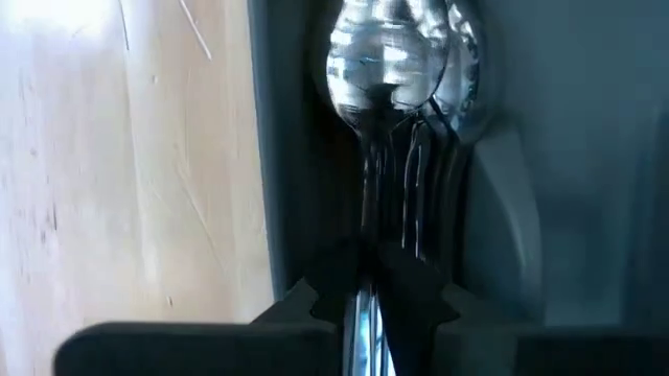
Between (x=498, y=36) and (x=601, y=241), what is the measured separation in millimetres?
74

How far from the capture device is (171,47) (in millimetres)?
129

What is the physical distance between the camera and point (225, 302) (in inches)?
5.64

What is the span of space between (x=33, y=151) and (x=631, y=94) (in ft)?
0.750

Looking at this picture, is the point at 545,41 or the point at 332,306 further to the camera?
the point at 545,41

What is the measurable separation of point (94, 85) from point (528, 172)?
0.168 m

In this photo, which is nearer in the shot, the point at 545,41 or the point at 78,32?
the point at 545,41

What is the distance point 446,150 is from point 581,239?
0.053 m

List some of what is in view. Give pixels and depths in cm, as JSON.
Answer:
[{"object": "spoon", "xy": [372, 124], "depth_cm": 10.1}]

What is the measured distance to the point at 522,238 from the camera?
111 mm

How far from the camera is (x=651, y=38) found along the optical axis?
99 mm

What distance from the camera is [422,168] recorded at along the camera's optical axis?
108 millimetres

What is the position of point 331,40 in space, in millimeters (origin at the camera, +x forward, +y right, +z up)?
(99, -2, 44)

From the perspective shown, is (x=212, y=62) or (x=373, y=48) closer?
(x=373, y=48)

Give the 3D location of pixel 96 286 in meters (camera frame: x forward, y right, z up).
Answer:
(0.154, -0.111, -0.044)

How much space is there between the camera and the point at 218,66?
127 millimetres

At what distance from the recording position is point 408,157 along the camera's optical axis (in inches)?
4.16

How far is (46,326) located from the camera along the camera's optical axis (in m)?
0.163
